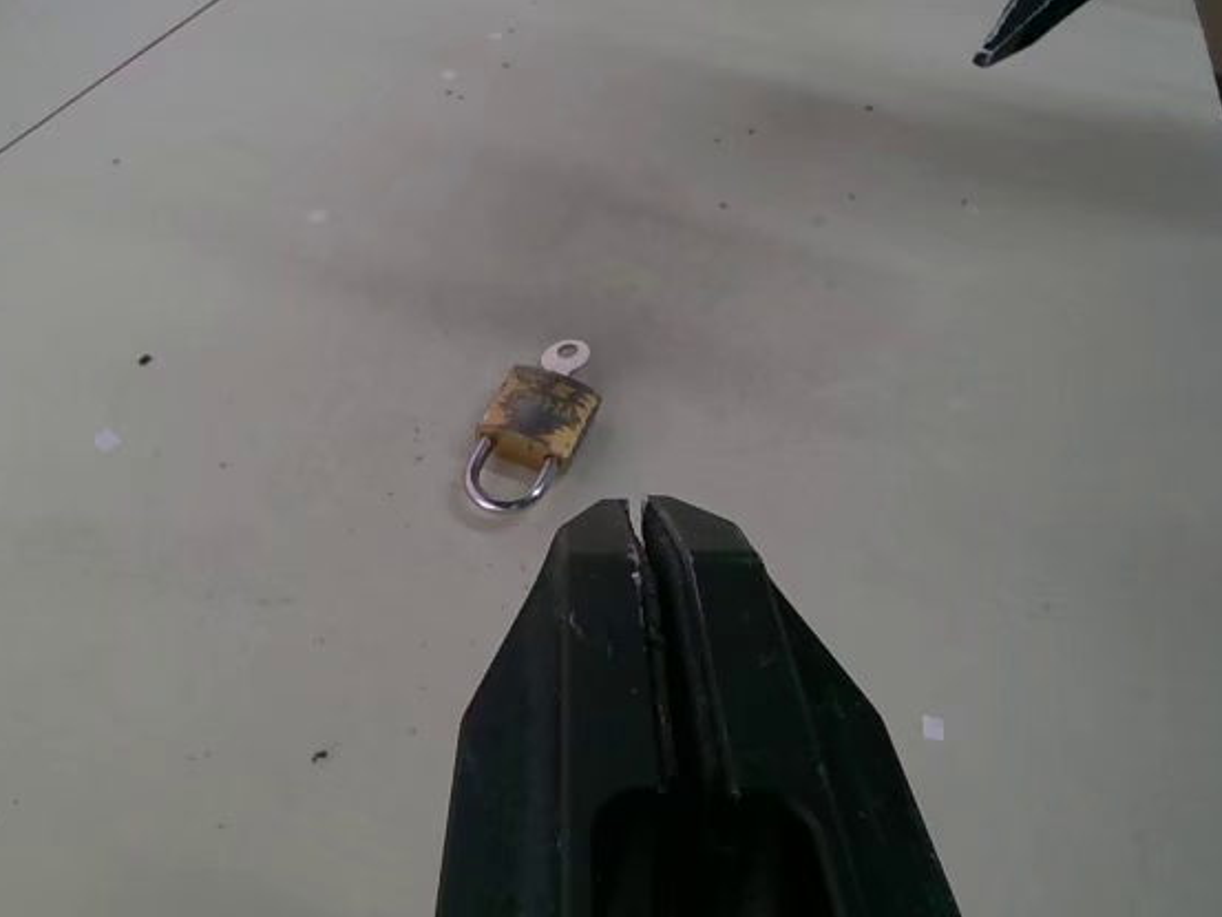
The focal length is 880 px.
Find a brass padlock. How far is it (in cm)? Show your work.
Location: (542, 412)
Opposite edges: (492, 404), (575, 449)
Size in the image = √((575 − 492)² + (449 − 404)²) = 94 px
Actual size ≈ 2.3 cm
Depth = focal length × actual size / size in the image = 880 × 2.3 / 94 = 21.5 cm
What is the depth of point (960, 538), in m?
0.198
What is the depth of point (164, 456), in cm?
19.0
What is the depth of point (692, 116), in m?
0.298
